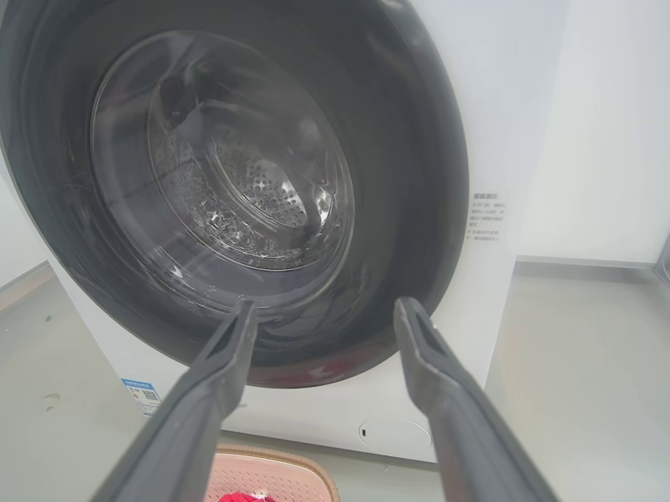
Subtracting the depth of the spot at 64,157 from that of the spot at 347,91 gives -0.072 metres.
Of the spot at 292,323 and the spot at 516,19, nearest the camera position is the spot at 516,19.
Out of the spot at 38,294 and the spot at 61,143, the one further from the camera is the spot at 38,294.
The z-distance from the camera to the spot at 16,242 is 1.066 metres.
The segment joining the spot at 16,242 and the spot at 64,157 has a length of 1.056 metres.
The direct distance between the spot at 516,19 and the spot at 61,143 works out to 0.409 metres.
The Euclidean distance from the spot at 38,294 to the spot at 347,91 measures 1.335 metres.
